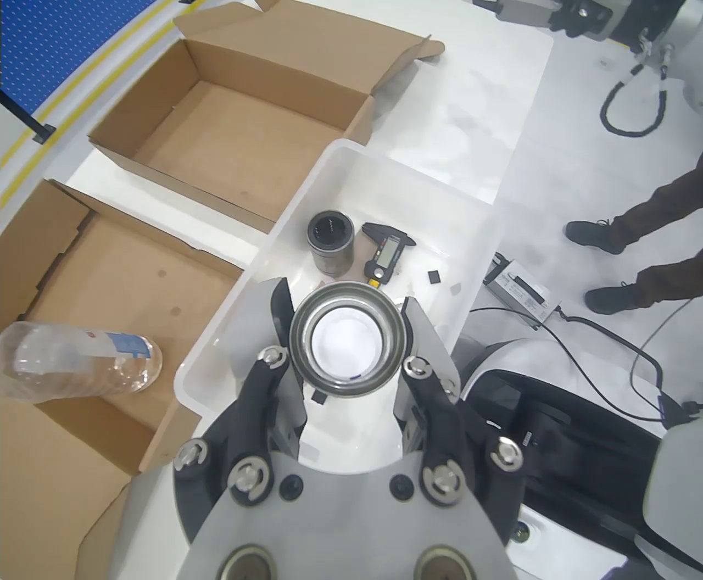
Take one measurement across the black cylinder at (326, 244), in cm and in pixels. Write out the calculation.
Actual size: about 4.5 cm
Edges: (309, 244), (353, 244)
Apparent size = 353 - 309 = 44 px
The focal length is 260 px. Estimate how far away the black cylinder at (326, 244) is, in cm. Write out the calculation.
Distance from the camera = focal length * actual size / apparent size = 260 * 4.5 / 44 = 26.6 cm
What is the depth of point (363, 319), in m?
0.110
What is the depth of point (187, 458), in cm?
7.0
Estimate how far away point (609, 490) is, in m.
0.554
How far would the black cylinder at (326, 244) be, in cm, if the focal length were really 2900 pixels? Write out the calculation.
Distance from the camera = focal length * actual size / apparent size = 2900 * 4.5 / 44 = 296.6 cm
